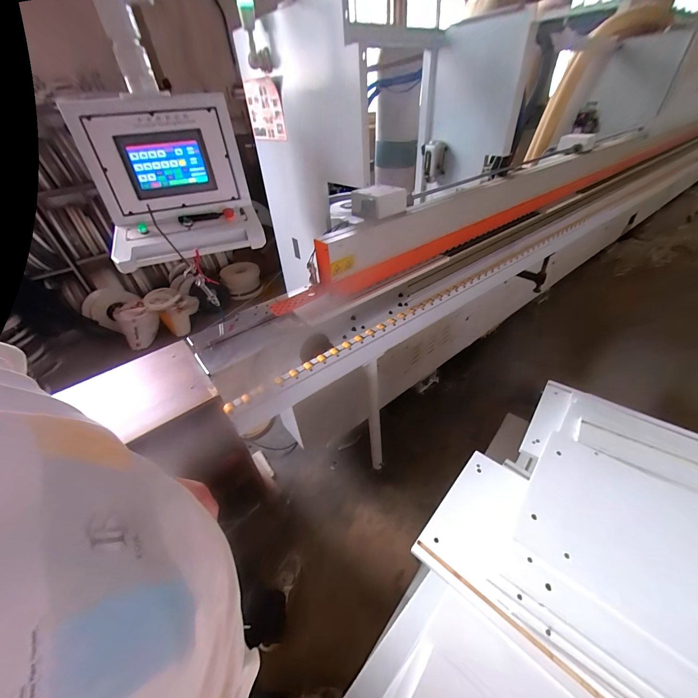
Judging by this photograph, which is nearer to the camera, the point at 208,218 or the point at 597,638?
the point at 597,638

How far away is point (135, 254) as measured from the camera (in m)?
0.99

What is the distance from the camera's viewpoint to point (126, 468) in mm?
279

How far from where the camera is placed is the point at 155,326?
2.42 meters

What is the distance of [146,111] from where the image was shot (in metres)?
0.98

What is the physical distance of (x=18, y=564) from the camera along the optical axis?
0.559ft

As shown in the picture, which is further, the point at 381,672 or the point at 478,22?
the point at 478,22

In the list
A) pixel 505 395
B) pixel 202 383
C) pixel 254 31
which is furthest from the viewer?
pixel 505 395

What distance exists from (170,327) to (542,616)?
266.4 cm

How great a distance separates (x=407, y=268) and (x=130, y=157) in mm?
1047

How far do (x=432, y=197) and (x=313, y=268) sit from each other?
0.63m

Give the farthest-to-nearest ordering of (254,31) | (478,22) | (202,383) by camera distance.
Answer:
(478,22)
(254,31)
(202,383)

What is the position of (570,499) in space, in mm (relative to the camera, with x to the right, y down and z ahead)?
(481, 326, 665)

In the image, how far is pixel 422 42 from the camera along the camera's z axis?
4.953ft

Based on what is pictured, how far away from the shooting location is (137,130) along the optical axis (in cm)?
99.3

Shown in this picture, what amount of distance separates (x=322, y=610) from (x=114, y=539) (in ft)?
4.18

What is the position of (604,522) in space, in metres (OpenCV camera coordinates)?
(0.520, 0.354, 0.623)

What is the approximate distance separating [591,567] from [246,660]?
24.27 inches

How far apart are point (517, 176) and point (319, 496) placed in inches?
72.56

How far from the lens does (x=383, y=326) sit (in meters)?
1.05

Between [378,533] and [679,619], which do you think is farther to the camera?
[378,533]

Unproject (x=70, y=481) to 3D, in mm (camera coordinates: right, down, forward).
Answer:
(-204, 97, 224)

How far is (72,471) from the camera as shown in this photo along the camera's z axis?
0.756ft
